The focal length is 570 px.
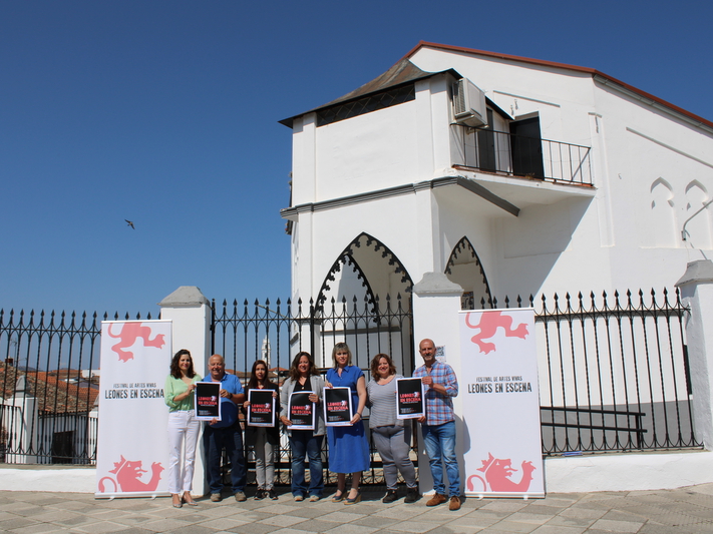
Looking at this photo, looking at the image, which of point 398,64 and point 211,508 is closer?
point 211,508

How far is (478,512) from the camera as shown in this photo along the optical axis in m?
5.69

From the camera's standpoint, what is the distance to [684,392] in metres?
11.5

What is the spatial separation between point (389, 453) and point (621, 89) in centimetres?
1100

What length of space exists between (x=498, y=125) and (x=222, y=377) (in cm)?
952

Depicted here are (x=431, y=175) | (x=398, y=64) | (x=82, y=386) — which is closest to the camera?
(x=431, y=175)

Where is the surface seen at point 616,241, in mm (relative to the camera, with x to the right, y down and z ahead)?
(5507, -533, 12206)

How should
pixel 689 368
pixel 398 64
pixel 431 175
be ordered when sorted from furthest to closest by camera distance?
pixel 398 64 > pixel 431 175 > pixel 689 368

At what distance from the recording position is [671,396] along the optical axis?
37.1 feet

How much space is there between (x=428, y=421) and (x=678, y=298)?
356cm

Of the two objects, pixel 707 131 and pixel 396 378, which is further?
pixel 707 131

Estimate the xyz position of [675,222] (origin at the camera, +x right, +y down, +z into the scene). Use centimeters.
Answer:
(739, -102, 1338)

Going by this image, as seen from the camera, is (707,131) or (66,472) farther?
(707,131)

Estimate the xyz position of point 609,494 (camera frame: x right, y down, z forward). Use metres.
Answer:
(2.76, 2.49, 6.28)

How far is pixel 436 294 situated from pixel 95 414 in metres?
15.7

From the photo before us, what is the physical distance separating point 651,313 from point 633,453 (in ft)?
6.34

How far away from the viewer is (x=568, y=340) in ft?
38.9

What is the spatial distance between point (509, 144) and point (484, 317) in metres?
8.18

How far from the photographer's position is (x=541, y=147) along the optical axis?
42.8ft

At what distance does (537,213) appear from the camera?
13.0 metres

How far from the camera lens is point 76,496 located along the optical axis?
6722 mm

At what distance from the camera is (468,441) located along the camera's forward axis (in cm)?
634

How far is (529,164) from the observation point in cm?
1336
